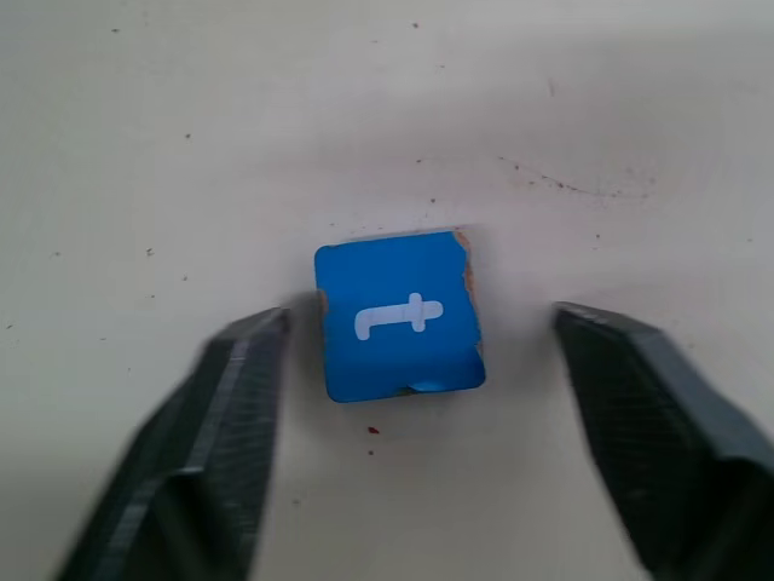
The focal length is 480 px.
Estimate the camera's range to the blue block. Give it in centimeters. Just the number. 9.8
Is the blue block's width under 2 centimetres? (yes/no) No.
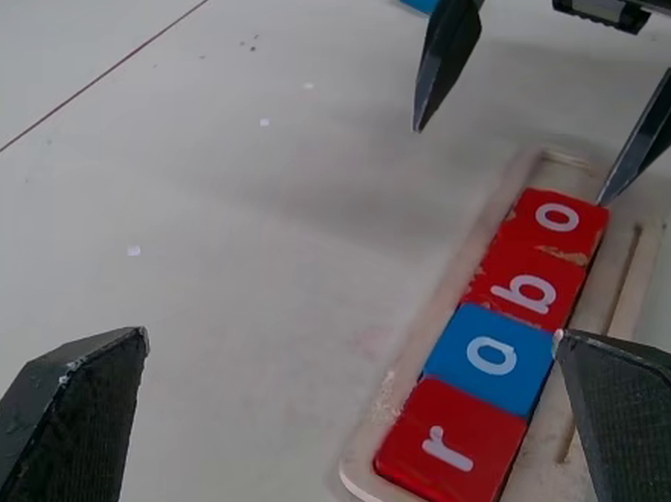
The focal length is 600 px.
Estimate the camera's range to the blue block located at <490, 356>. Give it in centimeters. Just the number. 17.9
